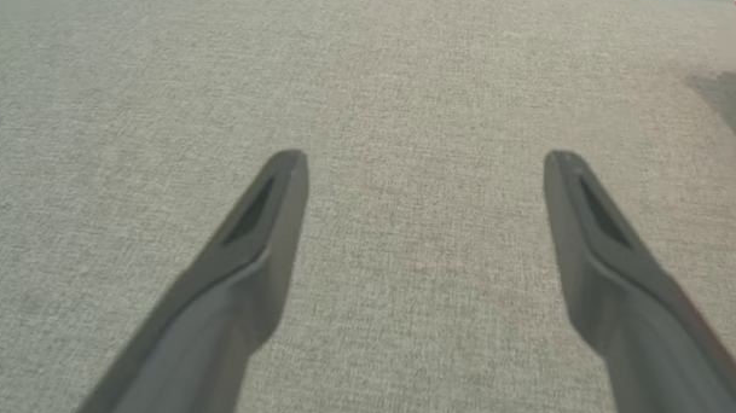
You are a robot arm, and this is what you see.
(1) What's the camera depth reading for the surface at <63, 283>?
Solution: 8.6in
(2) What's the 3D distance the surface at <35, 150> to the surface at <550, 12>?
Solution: 11.9in
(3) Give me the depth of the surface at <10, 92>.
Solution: 11.9in
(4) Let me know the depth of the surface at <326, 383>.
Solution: 7.5in
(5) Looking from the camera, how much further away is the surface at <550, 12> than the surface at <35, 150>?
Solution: 4.0in
